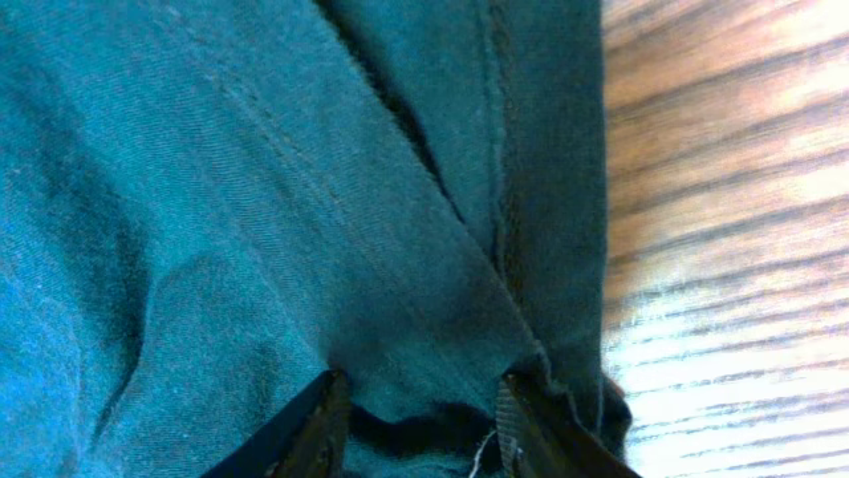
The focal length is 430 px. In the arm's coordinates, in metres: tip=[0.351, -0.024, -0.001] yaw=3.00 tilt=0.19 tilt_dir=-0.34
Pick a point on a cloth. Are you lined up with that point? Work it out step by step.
Cloth: at (301, 199)
Where the gripper would land: (421, 391)
Gap right in the picture ≈ -0.025 m
Gap up in the picture ≈ 0.042 m
Picture right, in the arm's axes = (cos(yaw), sin(yaw)) = (cos(3.00), sin(3.00)) = (-0.990, 0.141)
Picture up, in the arm's axes = (-sin(yaw), cos(yaw)) = (-0.141, -0.990)
Move = gap right * picture right + gap up * picture up = -0.025 * (-0.990, 0.141) + 0.042 * (-0.141, -0.990) = (0.019, -0.045) m
Target = tip + move = (0.351, -0.024) + (0.019, -0.045) = (0.370, -0.069) m
Length of the move = sqrt(0.019^2 + (-0.045)^2) = 0.049 m
Lined up (within 0.02 m)? 0.049 >= 0.02, so no
